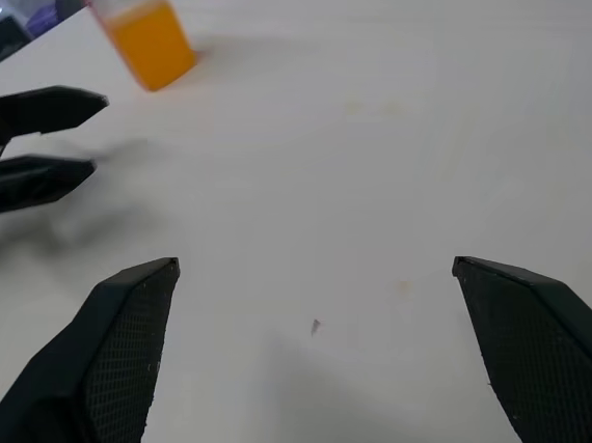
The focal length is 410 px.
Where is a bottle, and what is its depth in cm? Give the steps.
Pixel: (136, 14)
Endpoints: (111, 40), (170, 3)
Size in pixels = sqrt((170 - 111)^2 + (40 - 3)^2) = 70 px
Physical size: about 5.7 cm
Distance from the camera = focal length * physical size / size in pixels = 410 * 5.7 / 70 = 33.4 cm
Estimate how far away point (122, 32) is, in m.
0.323
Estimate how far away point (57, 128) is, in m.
0.271
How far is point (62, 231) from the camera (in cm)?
26.2
